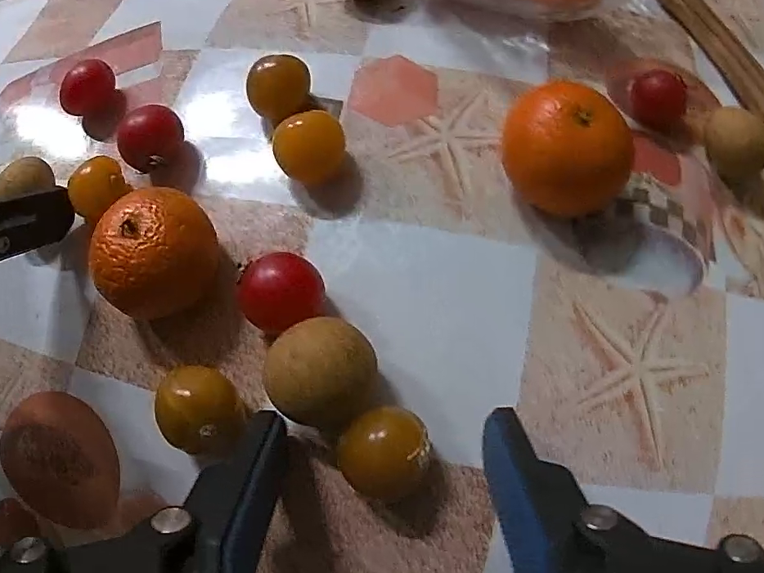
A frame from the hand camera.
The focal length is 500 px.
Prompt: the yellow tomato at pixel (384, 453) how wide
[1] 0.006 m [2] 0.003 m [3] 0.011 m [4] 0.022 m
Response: [4]

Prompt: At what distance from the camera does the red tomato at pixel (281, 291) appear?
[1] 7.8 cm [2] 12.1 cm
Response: [2]

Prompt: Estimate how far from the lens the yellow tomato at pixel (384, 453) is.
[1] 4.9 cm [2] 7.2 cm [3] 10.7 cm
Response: [3]

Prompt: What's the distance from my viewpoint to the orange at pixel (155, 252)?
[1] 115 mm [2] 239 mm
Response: [1]

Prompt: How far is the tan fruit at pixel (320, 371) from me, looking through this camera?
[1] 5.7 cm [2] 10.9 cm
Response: [2]

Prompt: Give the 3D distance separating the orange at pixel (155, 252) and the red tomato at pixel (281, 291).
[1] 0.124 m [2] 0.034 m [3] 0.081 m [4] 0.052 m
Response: [2]

